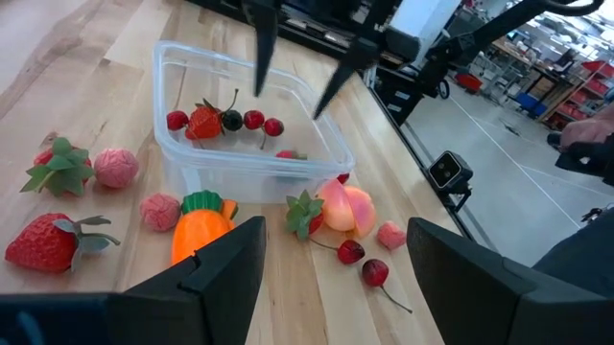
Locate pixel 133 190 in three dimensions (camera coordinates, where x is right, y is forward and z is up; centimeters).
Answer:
(-13.8, 24.2, -1.2)

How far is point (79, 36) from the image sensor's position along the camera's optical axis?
35.8 cm

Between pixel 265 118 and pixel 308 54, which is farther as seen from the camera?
pixel 308 54

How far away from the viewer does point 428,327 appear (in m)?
0.271

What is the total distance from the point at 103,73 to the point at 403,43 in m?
0.308

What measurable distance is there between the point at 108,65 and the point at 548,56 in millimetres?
5187

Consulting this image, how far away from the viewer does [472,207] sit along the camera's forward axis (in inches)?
88.04

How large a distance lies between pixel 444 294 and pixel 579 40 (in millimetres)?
5339

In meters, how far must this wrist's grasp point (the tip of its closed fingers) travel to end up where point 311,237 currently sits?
0.179

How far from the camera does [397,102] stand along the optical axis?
33.48 inches

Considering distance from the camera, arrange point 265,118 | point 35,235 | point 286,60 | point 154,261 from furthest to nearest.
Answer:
point 286,60, point 265,118, point 154,261, point 35,235

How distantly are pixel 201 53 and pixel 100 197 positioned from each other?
187 mm

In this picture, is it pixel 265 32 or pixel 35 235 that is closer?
pixel 35 235

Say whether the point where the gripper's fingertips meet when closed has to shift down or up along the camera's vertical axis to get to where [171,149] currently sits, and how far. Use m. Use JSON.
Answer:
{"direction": "up", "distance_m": 0.036}

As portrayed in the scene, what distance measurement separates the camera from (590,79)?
401.9 cm

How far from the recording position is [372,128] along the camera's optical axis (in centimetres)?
52.7

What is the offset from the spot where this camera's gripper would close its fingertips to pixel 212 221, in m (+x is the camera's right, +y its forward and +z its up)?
(-0.075, 0.097, -0.012)

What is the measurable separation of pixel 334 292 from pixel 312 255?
1.42 inches

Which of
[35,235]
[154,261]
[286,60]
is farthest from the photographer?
[286,60]

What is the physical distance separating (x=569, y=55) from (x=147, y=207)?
533.8 cm

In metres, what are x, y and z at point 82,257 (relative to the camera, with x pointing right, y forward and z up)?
(-0.141, 0.192, -0.051)

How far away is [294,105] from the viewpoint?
0.395 metres

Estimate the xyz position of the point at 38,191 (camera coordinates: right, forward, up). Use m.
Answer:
(-0.183, 0.207, -0.011)

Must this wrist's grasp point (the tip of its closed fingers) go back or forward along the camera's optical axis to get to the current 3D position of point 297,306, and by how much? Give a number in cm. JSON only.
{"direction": "forward", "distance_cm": 12.2}

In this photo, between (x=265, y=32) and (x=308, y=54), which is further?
(x=308, y=54)

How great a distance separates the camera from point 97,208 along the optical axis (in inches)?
8.59

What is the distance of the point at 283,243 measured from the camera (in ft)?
0.870
